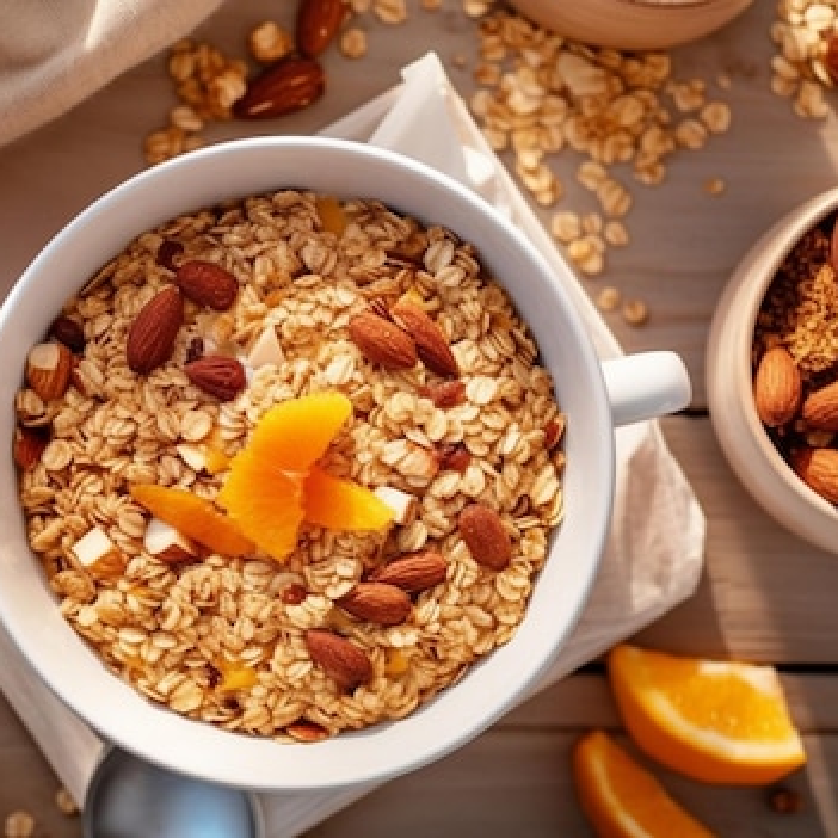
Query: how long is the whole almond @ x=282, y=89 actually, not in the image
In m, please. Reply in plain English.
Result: I make the whole almond @ x=282, y=89 about 0.024 m.
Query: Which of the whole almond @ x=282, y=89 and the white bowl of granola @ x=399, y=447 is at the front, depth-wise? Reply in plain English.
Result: The white bowl of granola, by the look of it.
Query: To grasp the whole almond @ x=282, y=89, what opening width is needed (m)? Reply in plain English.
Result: Around 0.012 m, I'd say.
